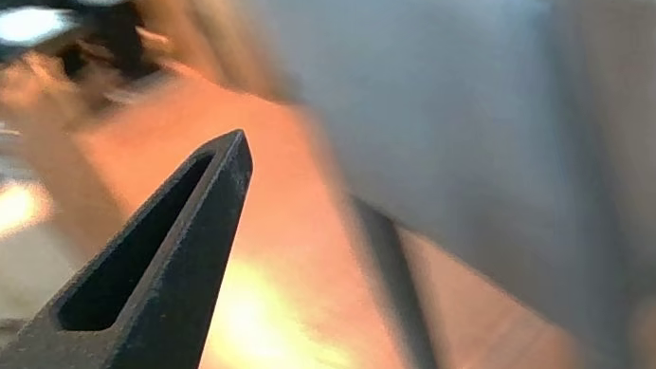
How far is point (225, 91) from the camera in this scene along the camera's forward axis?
7.817 ft

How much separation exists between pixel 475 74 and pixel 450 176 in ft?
0.344

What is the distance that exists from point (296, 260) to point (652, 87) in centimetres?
102.4

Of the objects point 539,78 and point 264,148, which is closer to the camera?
point 539,78

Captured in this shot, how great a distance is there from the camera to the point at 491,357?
3.372 ft

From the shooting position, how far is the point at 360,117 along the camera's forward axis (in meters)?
0.465

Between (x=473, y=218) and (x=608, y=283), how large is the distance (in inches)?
3.86

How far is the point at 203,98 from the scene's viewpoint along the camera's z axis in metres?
2.400

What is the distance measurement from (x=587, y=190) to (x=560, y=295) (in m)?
0.089

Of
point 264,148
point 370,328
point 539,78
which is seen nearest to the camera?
point 539,78

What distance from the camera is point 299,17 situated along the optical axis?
1.489ft

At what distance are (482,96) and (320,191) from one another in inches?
52.40

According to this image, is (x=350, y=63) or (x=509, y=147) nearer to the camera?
(x=509, y=147)

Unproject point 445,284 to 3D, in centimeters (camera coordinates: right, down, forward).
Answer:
(23.4, 19.7, 120.3)

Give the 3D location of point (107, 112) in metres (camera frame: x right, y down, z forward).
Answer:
(-0.846, -0.285, 2.600)

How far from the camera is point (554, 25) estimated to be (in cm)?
24.8

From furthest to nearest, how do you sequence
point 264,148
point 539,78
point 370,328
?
point 264,148 > point 370,328 > point 539,78

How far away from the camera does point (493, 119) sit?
0.308 meters

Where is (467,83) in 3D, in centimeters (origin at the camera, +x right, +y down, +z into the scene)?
(7.3, -5.2, 31.0)

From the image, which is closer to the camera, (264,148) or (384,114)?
(384,114)

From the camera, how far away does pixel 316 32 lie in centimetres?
44.3

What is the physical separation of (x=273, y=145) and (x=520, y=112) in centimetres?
163.8

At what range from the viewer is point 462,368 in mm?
1037
